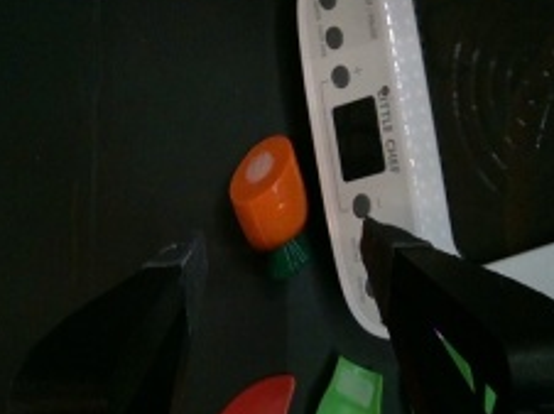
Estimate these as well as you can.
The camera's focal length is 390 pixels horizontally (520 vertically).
<question>which direction does the white scale at [476, 84] need to be dragged to reach the carrot, right or left? Answer in JSON.</question>
<answer>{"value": "left"}</answer>
<question>Please say whether the carrot is too wide for gripper fingers that open to 2 cm. Answer in JSON.</question>
<answer>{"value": true}</answer>
<question>Ignoring horizontal offset, is the white scale at [476, 84] down or up from the carrot in the frame? Answer in JSON.</question>
<answer>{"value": "up"}</answer>
